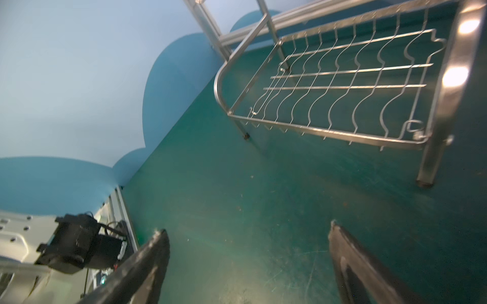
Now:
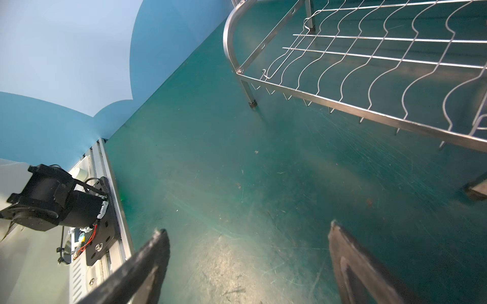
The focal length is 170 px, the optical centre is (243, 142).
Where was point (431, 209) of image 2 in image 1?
[393, 202]
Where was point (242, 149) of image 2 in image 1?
[239, 176]
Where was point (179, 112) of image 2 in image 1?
[185, 152]
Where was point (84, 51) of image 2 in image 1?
[105, 114]
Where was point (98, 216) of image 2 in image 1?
[118, 257]
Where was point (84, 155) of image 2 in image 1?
[104, 203]
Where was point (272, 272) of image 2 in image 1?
[272, 281]
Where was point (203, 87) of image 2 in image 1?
[204, 128]
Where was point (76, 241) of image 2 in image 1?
[98, 284]
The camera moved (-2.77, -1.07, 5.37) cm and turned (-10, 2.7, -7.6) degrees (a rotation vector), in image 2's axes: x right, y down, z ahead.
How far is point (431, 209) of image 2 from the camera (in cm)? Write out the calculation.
Match in image 1: (393, 202)
Lens distortion: small
With the camera's turn undone = (393, 202) rotated by (10, -2.7, 7.6) degrees = (366, 186)
Parallax in x = 366 − 431 = -65 px
Pixels from centre = 366 − 243 = 123 px
Depth = (focal length × move right − pixels from centre × move ahead) / parallax = (170 × (-2.77) − 123 × 5.37) / (-65) = (-470.9 − 660.51) / (-65) = -1131.41 / (-65) = 17.4 cm
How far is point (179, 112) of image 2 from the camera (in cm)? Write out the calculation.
Match in image 1: (185, 152)
Lens distortion: small
With the camera's turn undone = (185, 152) rotated by (10, -2.7, 7.6) degrees = (176, 114)
Parallax in x = 176 − 179 = -3 px, too small to triangulate
Estimated depth ≈ 48.0 cm
